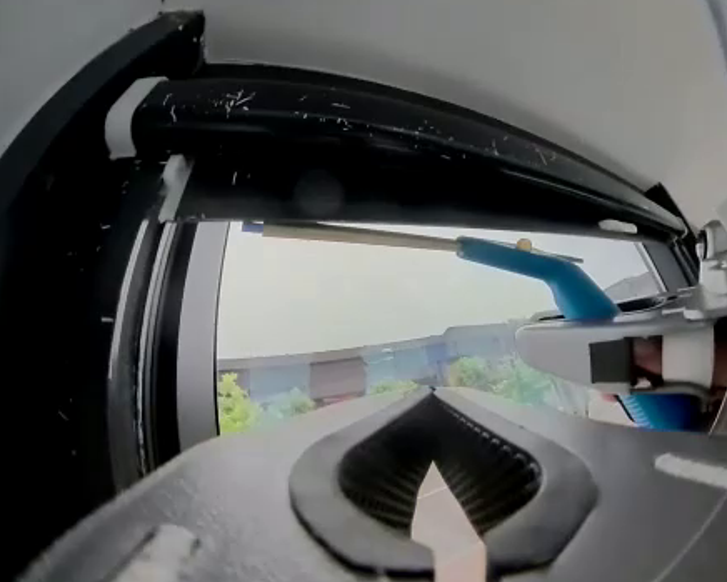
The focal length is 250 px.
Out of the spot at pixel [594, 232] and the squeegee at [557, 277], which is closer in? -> The squeegee at [557, 277], by the look of it.
